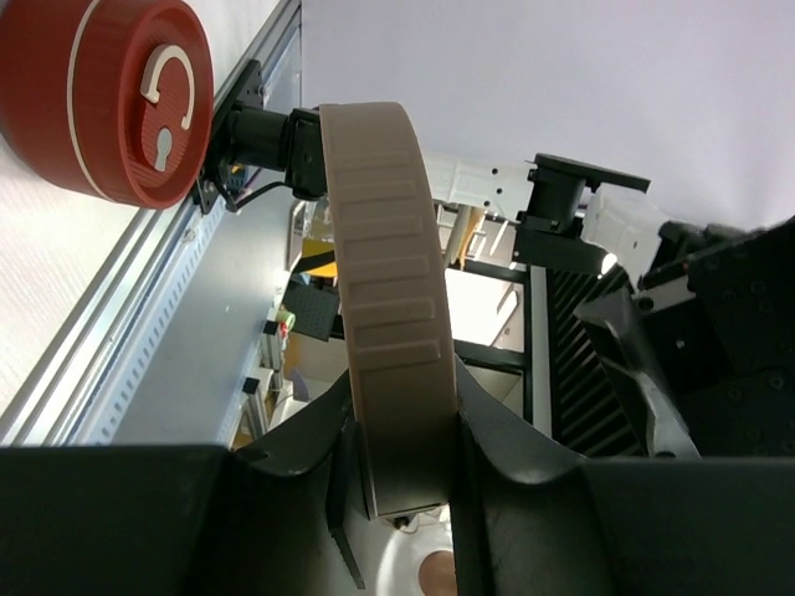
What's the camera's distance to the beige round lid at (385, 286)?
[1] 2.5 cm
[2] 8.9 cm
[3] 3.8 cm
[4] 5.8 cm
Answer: 2
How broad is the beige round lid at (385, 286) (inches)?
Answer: 0.8 in.
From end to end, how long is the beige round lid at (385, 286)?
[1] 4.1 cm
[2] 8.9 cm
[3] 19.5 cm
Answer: 2
